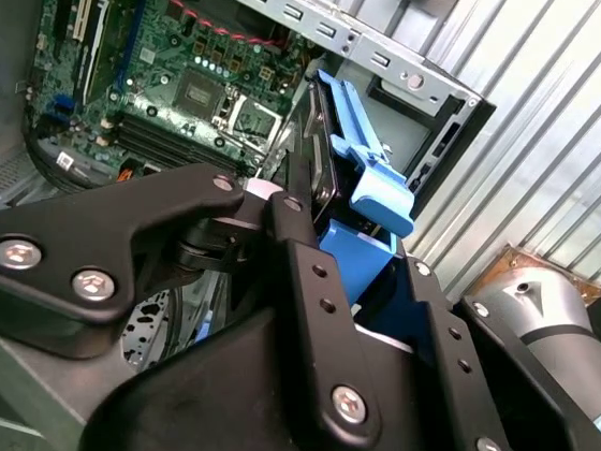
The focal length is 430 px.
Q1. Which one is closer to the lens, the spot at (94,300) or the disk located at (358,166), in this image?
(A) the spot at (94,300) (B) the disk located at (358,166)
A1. A

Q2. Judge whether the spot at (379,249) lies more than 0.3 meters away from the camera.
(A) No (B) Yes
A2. A

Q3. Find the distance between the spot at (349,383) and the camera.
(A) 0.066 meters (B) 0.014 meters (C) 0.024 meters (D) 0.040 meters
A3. A

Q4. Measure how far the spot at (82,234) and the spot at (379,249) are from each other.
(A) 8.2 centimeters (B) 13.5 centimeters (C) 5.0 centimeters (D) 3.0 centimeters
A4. A

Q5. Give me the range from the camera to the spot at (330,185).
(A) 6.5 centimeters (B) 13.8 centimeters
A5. B

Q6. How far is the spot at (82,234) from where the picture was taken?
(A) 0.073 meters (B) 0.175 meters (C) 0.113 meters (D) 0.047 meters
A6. A

